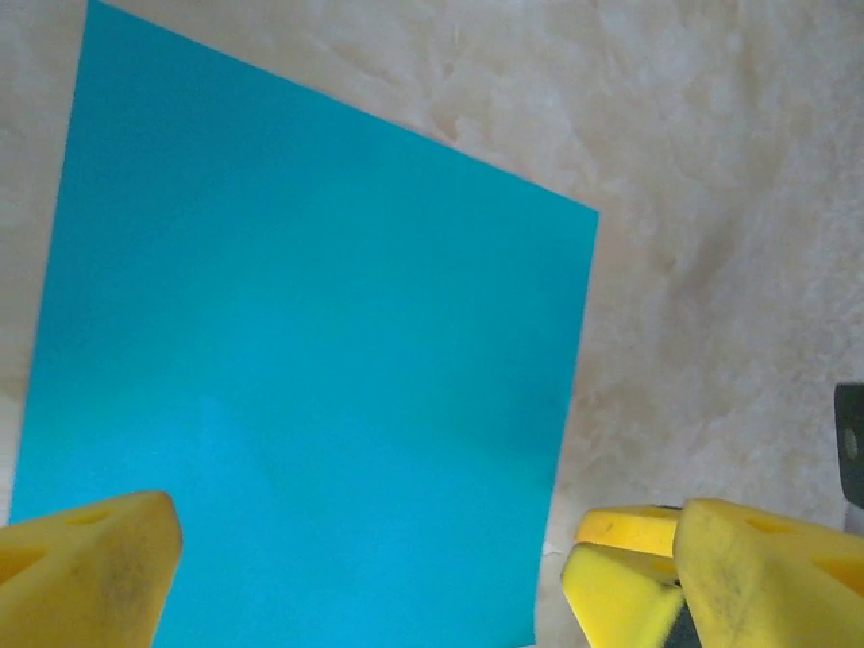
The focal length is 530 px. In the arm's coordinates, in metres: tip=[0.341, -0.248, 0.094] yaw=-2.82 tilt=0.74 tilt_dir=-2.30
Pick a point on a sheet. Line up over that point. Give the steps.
Sheet: at (311, 378)
Spot straight below the gripper: (260, 421)
Offset right in the picture: about 0.016 m
Offset up in the picture: about 0.011 m
Picture right, in the arm's axes = (cos(yaw), sin(yaw)) = (cos(-2.82), sin(-2.82)) = (-0.949, -0.316)
Picture up, in the arm's axes = (-sin(yaw), cos(yaw)) = (0.316, -0.949)
Move = offset right * picture right + offset up * picture up = 0.016 * (-0.949, -0.316) + 0.011 * (0.316, -0.949) = (-0.012, -0.015) m
Goal = tip + move = (0.341, -0.248) + (-0.012, -0.015) = (0.329, -0.263) m
Distance to move = sqrt((-0.012)^2 + (-0.015)^2) = 0.019 m
Lined up before the move (within 0.02 m)? 0.019 < 0.02, so yes
